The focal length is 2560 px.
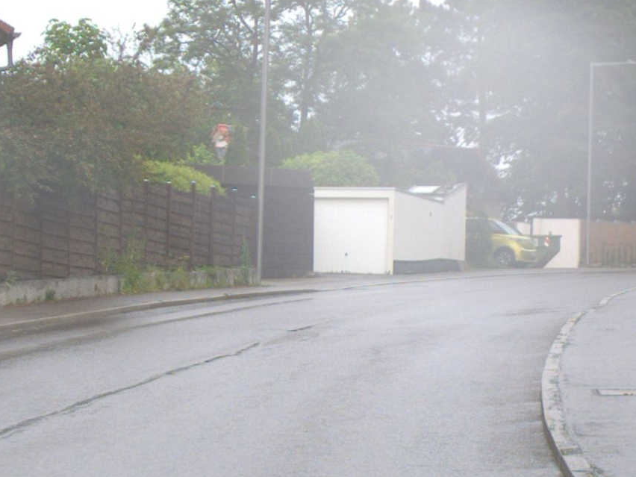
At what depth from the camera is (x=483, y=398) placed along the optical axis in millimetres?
23098

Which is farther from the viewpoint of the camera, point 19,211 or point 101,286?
point 101,286

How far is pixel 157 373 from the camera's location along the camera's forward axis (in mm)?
25788

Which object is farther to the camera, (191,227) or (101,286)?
(191,227)

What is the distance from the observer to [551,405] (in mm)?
22276

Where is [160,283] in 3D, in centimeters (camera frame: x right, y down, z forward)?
(-306, 86, 4948)

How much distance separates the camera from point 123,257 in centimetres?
4776

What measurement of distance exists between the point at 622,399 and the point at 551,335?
42.4ft

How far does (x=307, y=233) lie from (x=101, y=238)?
23931mm

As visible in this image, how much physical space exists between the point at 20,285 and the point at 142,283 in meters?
8.67

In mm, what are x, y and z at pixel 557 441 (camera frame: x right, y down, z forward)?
(1781, 1499, 19093)

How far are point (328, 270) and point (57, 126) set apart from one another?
25388 mm

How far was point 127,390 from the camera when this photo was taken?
77.3 feet

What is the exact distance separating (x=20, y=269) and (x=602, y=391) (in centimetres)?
1975

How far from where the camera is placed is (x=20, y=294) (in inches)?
1591

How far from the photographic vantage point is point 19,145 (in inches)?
1584

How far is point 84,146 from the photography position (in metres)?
43.1

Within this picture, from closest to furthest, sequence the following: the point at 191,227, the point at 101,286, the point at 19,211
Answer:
the point at 19,211, the point at 101,286, the point at 191,227

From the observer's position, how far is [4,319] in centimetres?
3627

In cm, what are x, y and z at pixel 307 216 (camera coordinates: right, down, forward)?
(-30, -60, 7012)

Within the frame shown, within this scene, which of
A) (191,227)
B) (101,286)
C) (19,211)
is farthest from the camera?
(191,227)

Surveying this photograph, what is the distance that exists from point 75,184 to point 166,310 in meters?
2.65
